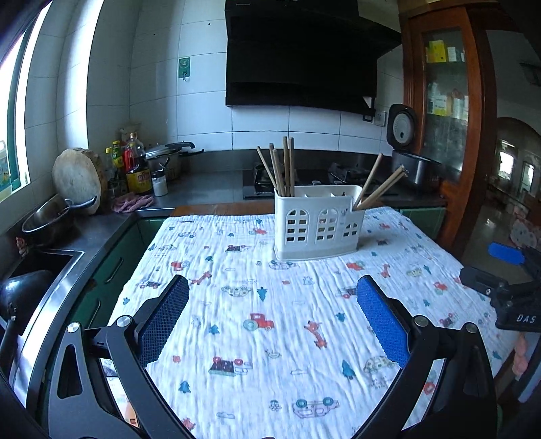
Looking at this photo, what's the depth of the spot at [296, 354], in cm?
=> 24.3
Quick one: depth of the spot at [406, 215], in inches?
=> 33.6
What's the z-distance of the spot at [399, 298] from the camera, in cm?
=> 32.0
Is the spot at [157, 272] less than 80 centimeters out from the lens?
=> yes
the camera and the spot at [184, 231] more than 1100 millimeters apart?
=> no
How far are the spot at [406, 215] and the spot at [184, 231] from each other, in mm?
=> 939
